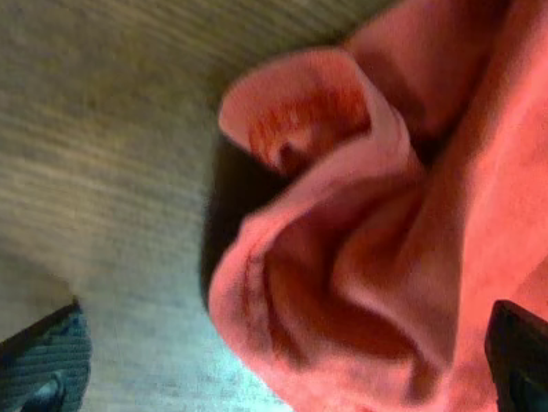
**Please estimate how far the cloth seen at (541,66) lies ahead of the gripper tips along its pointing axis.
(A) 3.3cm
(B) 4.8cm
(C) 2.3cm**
C

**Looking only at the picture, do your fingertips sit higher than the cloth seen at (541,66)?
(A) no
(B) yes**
A

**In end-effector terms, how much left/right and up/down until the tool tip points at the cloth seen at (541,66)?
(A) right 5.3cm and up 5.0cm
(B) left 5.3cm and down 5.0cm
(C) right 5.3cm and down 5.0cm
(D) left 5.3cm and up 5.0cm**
A

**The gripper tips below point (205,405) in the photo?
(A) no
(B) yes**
A

